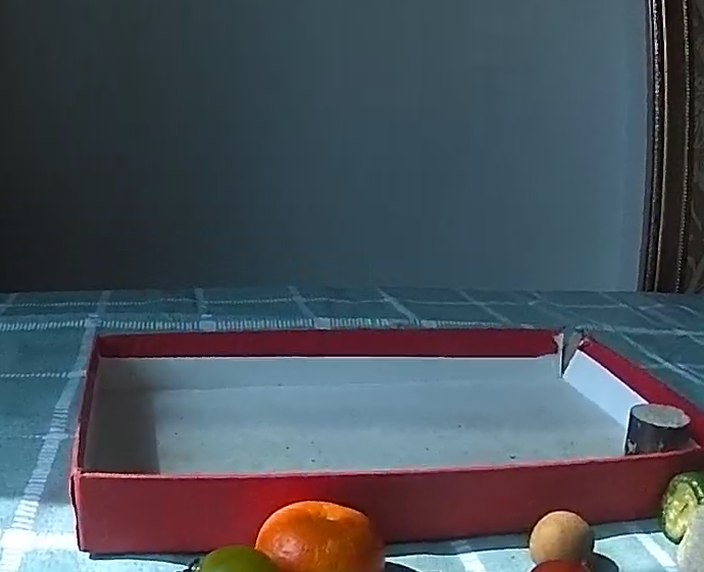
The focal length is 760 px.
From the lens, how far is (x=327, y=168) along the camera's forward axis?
1.272 m

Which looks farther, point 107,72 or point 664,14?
point 107,72

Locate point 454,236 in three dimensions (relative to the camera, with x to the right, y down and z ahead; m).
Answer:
(0.176, -0.086, 1.290)

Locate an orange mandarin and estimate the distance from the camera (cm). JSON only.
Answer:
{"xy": [323, 555], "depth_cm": 23.3}

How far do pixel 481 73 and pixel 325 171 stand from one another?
315mm

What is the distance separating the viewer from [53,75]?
4.039 ft

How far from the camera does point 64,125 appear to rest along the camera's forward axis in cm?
124.7

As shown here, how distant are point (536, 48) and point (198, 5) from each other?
569 mm

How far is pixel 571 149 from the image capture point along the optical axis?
1251mm

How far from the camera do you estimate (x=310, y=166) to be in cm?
127.1

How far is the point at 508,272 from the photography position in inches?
51.12

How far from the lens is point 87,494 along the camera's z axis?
24.9cm

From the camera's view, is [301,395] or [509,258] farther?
[509,258]

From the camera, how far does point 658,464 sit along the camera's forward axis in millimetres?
313

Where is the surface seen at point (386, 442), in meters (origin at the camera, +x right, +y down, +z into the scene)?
(0.019, 0.079, 0.385)

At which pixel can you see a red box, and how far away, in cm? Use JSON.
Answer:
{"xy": [383, 497], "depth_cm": 27.8}

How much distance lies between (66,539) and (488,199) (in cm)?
109.4

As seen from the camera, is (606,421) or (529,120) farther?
(529,120)

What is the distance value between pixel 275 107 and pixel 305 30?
14.3 cm
